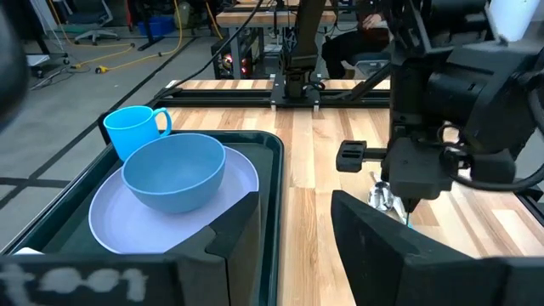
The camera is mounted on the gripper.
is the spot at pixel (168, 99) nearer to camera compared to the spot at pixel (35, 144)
Yes
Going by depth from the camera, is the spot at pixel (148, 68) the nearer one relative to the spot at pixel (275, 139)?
No
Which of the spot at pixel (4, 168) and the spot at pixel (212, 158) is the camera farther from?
The spot at pixel (4, 168)
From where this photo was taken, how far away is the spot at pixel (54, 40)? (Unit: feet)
13 feet
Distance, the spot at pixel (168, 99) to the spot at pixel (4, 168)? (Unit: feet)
6 feet
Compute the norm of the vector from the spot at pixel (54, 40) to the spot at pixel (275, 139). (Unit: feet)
16 feet
